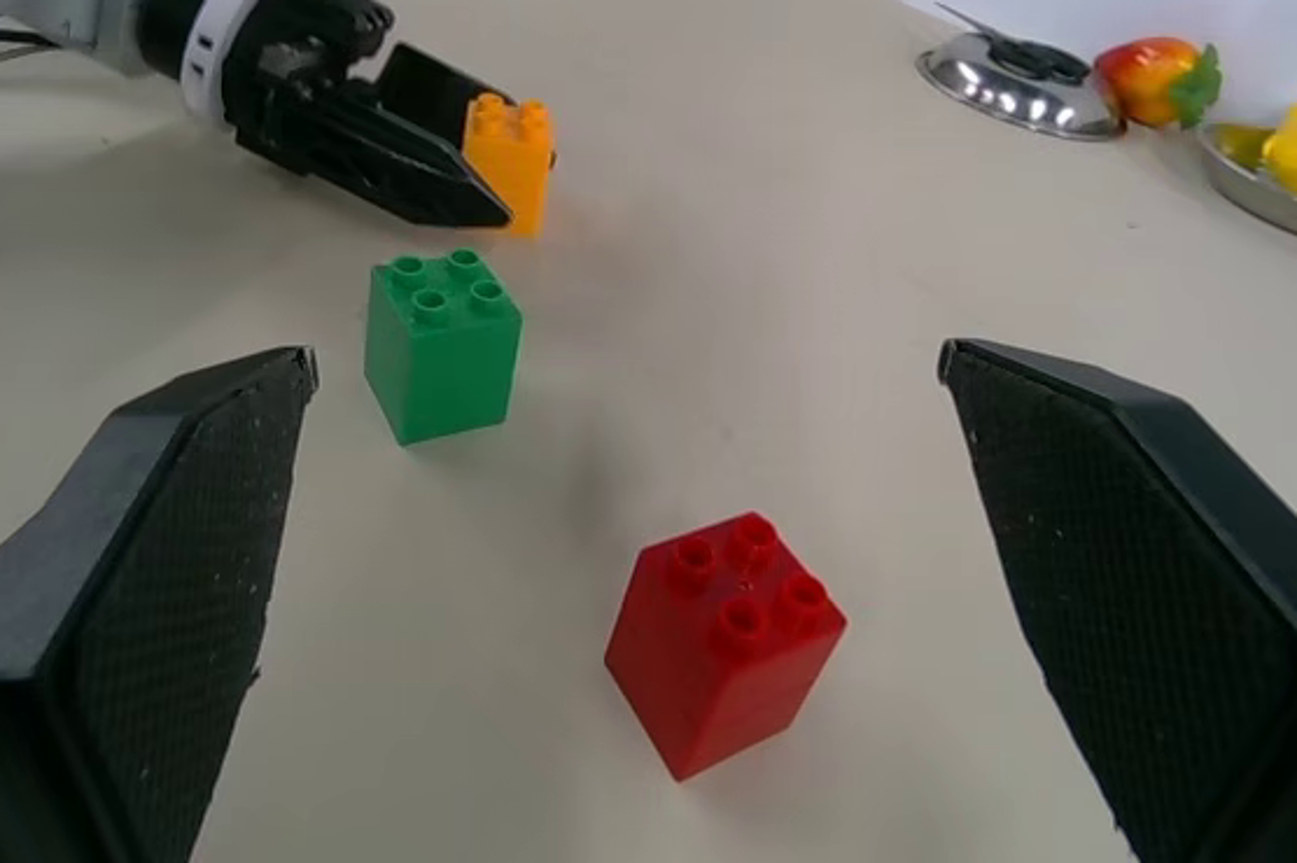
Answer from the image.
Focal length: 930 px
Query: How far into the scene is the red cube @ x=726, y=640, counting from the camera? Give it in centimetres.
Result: 17.2 centimetres from the camera.
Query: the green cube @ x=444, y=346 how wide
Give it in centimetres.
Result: Just about 4.4 centimetres.
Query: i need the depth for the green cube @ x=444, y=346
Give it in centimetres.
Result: Looks like 23.4 centimetres.
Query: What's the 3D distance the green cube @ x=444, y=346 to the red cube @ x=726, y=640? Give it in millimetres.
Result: Roughly 102 millimetres in a straight line.
